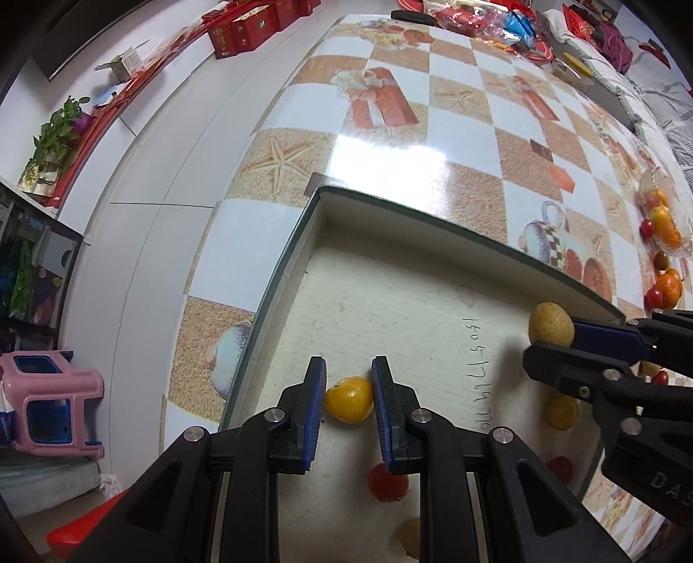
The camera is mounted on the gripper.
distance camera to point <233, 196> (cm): 15.2
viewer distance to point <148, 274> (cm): 74.6
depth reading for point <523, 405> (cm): 12.3
